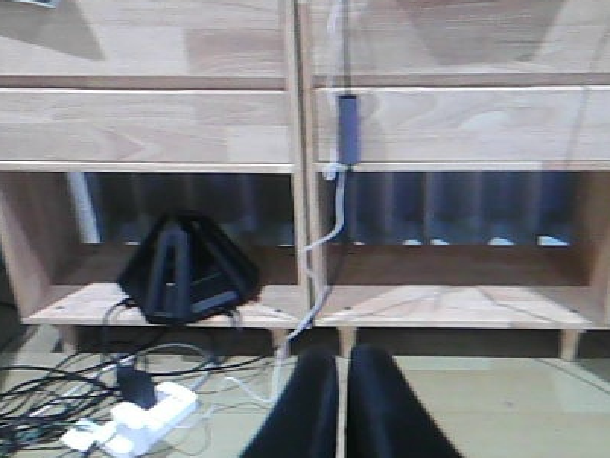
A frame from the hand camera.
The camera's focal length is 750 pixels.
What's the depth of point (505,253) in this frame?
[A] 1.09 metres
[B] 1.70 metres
B
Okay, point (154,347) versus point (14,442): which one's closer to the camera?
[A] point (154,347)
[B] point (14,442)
B
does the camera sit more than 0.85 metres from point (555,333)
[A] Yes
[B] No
A
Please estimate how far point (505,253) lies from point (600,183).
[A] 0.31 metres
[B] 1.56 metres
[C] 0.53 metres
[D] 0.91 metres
A
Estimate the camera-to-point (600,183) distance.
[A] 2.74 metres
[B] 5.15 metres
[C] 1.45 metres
C
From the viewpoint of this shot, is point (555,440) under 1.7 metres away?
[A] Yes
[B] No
A
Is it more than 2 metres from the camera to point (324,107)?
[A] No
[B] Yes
A
